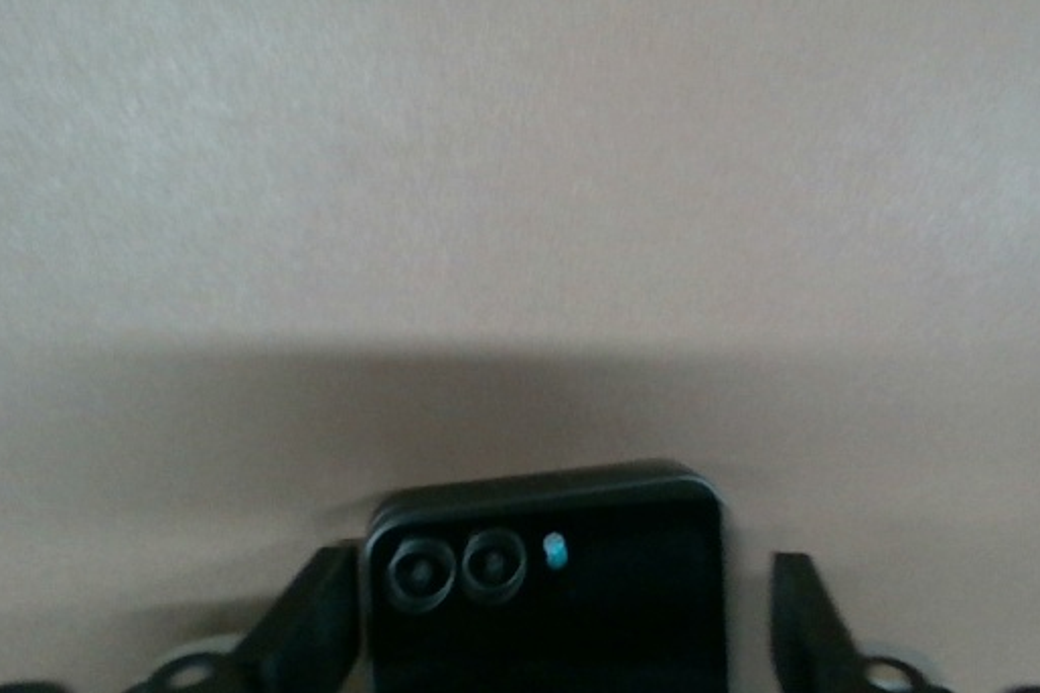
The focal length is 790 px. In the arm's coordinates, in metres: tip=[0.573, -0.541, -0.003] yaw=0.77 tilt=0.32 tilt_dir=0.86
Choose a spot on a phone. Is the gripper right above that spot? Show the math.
Phone: pixel (548, 606)
Going straight down, the gripper lands at: (565, 577)
Offset right in the picture ≈ -0.009 m
Offset up in the picture ≈ 0.006 m (as if seen from straight overhead; perspective puts the point's pixel below the landing spot)
Picture right, in the arm's axes = (cos(yaw), sin(yaw)) = (cos(0.77), sin(0.77)) = (0.718, 0.696)
Picture up, in the arm's axes = (-sin(yaw), cos(yaw)) = (-0.696, 0.718)
Move = offset right × picture right + offset up × picture up = -0.009 × (0.718, 0.696) + 0.006 × (-0.696, 0.718) = (-0.011, -0.002) m
Target = tip + move = (0.573, -0.541) + (-0.011, -0.002) = (0.562, -0.543) m
Length of the move = √((-0.011)² + (-0.002)²) = 0.011 m
Lined up (within 0.02 m)? 0.011 < 0.02, so yes
